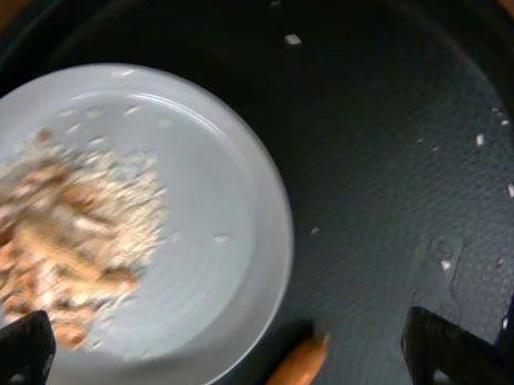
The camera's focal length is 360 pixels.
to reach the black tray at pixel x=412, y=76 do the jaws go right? yep
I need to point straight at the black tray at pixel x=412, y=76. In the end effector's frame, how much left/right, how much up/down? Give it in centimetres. right: 10.4, up: 4.6
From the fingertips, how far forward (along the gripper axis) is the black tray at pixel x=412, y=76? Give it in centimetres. 14.4
